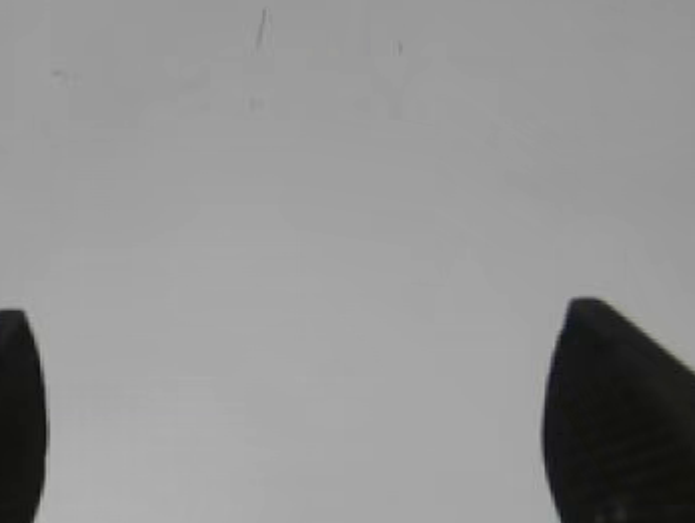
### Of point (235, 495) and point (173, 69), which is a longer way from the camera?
point (173, 69)

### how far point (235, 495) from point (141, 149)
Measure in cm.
15.9 centimetres

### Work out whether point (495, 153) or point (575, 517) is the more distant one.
point (495, 153)

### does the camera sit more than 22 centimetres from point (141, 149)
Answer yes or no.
yes

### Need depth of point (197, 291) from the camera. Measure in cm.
37.9 centimetres

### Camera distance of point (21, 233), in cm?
39.2 centimetres

